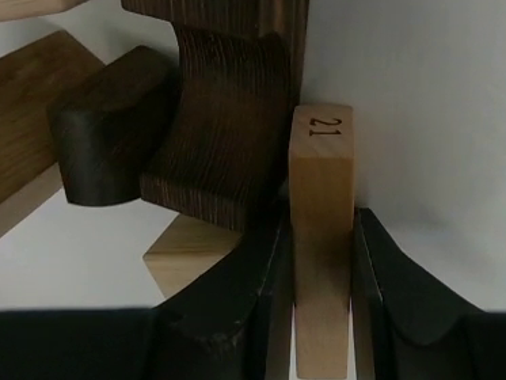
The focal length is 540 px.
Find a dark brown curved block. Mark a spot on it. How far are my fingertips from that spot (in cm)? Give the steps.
Where the fingertips would meet: pixel (319, 217), depth: about 14.9 cm
Dark brown curved block: pixel (107, 122), depth: about 11.2 cm
Ahead = object depth - fingertip depth = 11.2 - 14.9 = -3.7 cm
Right of the fingertips: about -4.4 cm
Down from the fingertips: about -2.5 cm
Total distance = sqrt(ahead^2 + right^2 + down^2) = sqrt((-3.7)^2 + (-4.4)^2 + (-2.5)^2) = 6.3 cm
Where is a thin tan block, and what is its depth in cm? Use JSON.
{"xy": [322, 139], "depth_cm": 11.7}
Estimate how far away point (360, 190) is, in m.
0.146
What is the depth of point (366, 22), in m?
0.121
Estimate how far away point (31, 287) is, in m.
0.227
